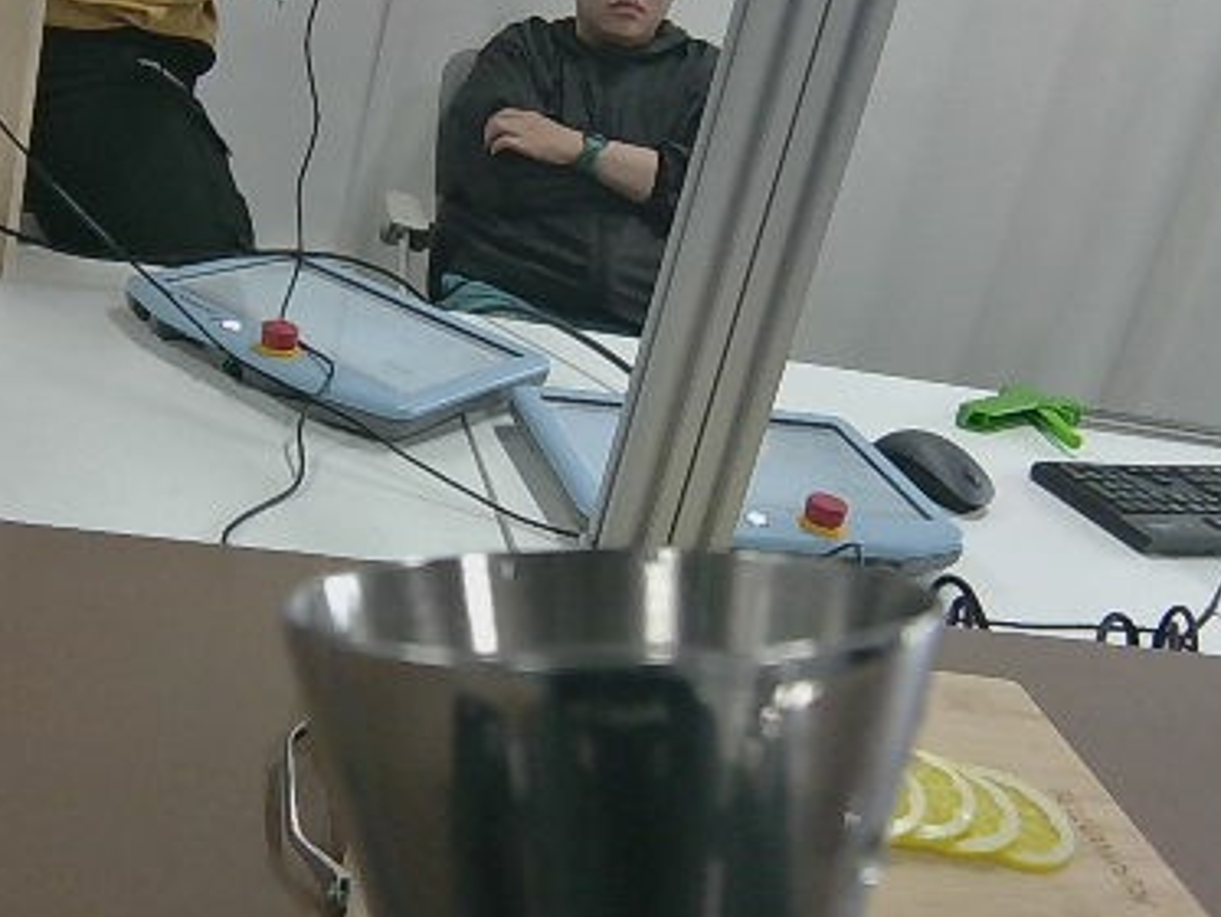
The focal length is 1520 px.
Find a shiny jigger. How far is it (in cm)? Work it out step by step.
Location: (613, 767)
Edges: (342, 826), (885, 826)
Apparent size = 885 − 342 = 543 px
Physical size ≈ 7.0 cm
Depth = focal length × physical size / apparent size = 1520 × 7.0 / 543 = 19.6 cm
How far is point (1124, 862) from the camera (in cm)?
58.7
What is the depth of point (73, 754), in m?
0.538
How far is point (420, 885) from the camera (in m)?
0.193
